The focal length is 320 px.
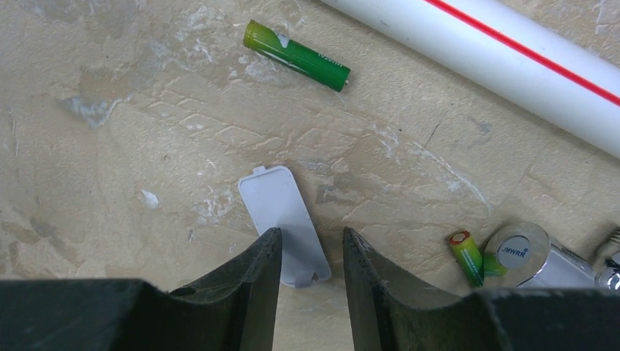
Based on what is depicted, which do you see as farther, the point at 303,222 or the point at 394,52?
the point at 303,222

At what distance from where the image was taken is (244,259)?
9.9cm

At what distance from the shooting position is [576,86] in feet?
0.338

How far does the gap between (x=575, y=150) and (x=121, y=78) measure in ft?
0.649

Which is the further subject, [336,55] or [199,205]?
[199,205]

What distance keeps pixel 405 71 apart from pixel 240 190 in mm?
88

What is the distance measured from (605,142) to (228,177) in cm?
15.1

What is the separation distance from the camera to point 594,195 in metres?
0.138

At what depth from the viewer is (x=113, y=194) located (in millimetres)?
153

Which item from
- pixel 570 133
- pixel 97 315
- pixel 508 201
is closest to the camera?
pixel 97 315

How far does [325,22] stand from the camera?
0.127m

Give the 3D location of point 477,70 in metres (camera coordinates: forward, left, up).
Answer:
(0.111, -0.059, 0.037)

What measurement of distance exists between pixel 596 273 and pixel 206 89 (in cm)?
18.8

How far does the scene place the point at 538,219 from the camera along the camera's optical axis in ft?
0.470

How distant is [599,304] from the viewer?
0.032 metres

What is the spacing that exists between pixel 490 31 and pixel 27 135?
196 millimetres

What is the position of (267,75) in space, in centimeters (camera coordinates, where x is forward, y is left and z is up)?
(13.4, 1.8, 4.2)

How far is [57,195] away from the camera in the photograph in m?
0.155

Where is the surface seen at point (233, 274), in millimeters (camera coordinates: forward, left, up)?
(87, 21, -27)

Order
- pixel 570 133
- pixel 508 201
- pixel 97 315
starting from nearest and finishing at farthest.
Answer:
pixel 97 315 < pixel 570 133 < pixel 508 201

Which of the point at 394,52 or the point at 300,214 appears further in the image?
the point at 300,214

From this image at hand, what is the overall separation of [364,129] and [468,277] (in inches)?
3.33

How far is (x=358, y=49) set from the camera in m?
0.129
